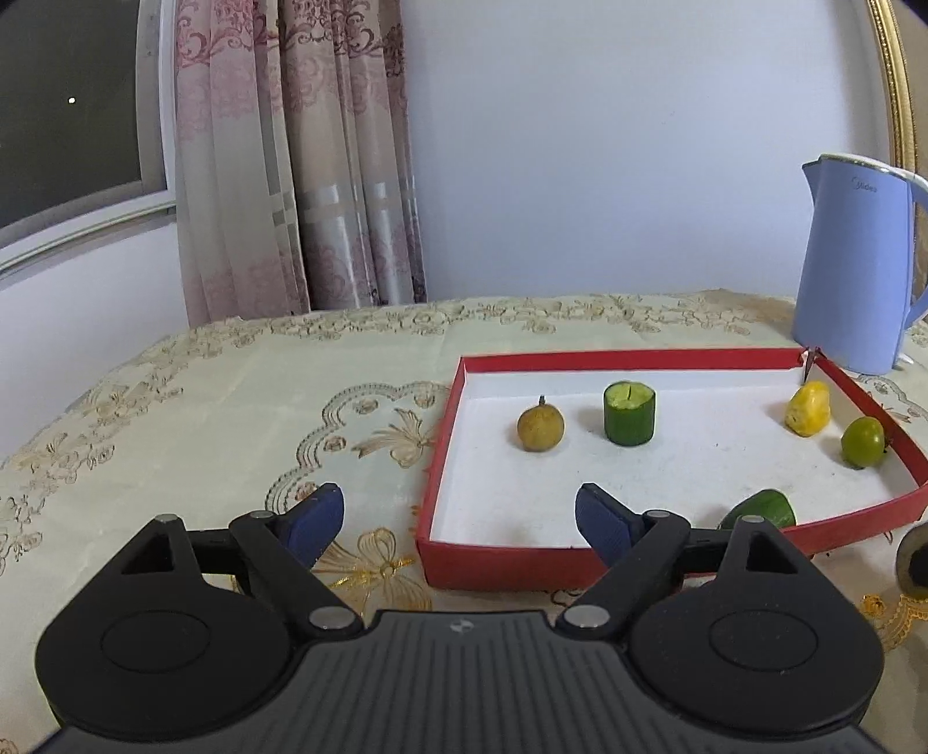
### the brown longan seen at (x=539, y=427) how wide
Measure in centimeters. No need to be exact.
Around 3 centimeters, I'd say.

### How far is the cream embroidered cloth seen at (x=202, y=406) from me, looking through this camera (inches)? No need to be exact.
Estimated at 15 inches.

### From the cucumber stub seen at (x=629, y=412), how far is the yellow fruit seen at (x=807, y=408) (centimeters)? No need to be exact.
Around 15 centimeters, point to point.

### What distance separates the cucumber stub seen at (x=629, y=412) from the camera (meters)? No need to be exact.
0.25 meters or so.

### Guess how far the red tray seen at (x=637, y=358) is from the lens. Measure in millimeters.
Around 322 millimeters.

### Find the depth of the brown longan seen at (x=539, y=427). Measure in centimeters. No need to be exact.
26 centimeters from the camera.

